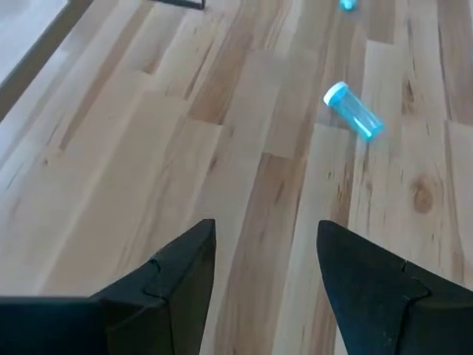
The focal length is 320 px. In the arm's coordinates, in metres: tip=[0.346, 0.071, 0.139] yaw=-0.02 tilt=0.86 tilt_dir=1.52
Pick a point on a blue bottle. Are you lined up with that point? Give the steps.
Blue bottle: pixel (343, 102)
Where the gripper would land if it went straight down: (250, 304)
Offset right in the picture ≈ 0.093 m
Offset up in the picture ≈ 0.189 m
Picture right, in the arm's axes = (cos(yaw), sin(yaw)) = (cos(-0.02), sin(-0.02)) = (1.000, -0.020)
Picture up, in the arm's axes = (-sin(yaw), cos(yaw)) = (0.020, 1.000)
Move = offset right · picture right + offset up · picture up = 0.093 · (1.000, -0.020) + 0.189 · (0.020, 1.000) = (0.097, 0.187) m
Target = tip + move = (0.346, 0.071) + (0.097, 0.187) = (0.443, 0.258) m
Length of the move = √(0.097² + 0.187²) = 0.211 m
Lined up (within 0.02 m)? 0.211 ≥ 0.02, so no
